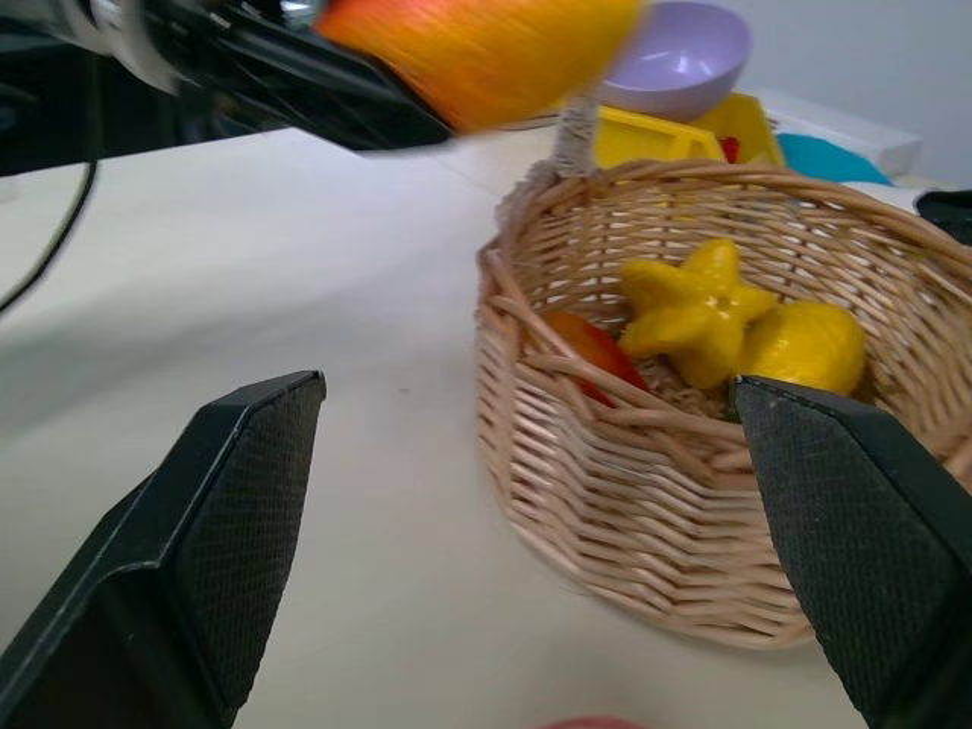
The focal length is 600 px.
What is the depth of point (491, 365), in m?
0.22
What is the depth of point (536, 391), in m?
0.20
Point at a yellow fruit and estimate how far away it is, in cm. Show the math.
Location: (808, 342)
Edges: (749, 331), (865, 355)
Apparent size = sqrt((865 - 749)^2 + (355 - 331)^2) = 118 px
Actual size: about 5.5 cm
Depth = focal length * actual size / apparent size = 600 * 5.5 / 118 = 28.0 cm
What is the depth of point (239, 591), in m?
0.07
